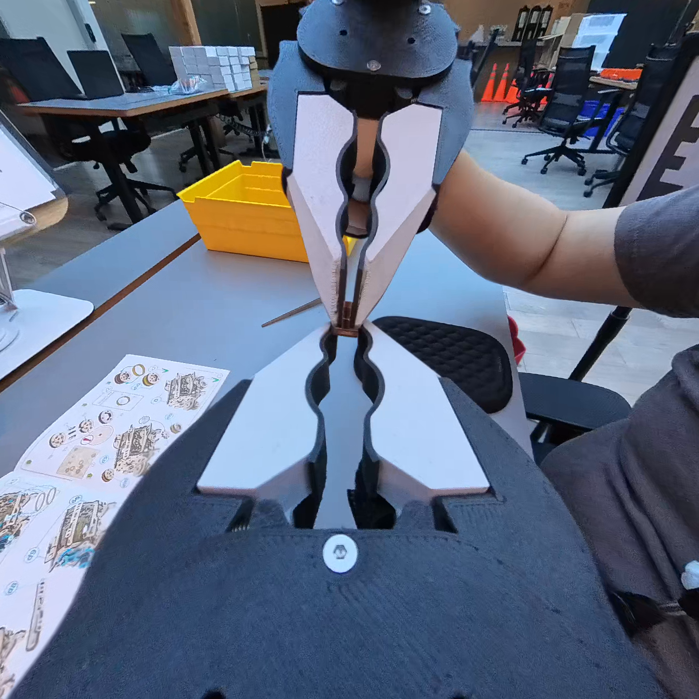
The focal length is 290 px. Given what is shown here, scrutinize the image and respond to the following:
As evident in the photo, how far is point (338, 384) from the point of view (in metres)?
0.345

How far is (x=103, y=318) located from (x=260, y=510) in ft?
1.642

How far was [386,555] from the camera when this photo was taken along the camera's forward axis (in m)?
0.050

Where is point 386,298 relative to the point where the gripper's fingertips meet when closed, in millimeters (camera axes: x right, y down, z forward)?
(59, -66, 309)

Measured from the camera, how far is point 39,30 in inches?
121.48

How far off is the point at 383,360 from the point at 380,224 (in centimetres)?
5.4

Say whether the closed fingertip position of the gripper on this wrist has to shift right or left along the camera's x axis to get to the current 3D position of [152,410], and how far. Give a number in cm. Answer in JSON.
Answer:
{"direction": "left", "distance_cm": 21.2}

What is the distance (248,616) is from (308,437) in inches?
1.45

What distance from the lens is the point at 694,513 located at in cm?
20.5

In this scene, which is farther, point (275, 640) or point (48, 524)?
point (48, 524)

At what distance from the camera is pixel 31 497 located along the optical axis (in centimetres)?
25.2

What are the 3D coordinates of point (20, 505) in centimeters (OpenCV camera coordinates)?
(-27.7, 13.1, 24.7)

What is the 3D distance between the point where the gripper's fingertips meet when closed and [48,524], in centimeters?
30.0

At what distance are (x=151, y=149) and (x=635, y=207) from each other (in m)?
5.124

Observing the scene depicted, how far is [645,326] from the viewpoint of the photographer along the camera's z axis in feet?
5.025

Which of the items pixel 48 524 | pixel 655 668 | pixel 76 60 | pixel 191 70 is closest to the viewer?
pixel 655 668

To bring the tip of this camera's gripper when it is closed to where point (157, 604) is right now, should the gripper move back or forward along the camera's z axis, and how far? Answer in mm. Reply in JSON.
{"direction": "back", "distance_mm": 108}

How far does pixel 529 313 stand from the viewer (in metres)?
1.600

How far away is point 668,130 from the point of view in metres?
0.476

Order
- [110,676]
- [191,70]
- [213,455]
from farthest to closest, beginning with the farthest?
[191,70] → [213,455] → [110,676]

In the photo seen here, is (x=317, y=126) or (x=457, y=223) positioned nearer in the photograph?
(x=317, y=126)

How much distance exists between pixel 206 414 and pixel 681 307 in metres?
0.401

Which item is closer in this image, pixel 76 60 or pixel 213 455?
pixel 213 455

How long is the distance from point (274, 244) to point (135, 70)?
6.117m

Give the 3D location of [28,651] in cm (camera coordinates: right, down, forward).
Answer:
(-21.0, 19.7, 19.2)

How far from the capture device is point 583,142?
3.858 m

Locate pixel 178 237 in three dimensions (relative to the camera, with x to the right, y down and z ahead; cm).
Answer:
(-34.9, -22.7, 59.7)
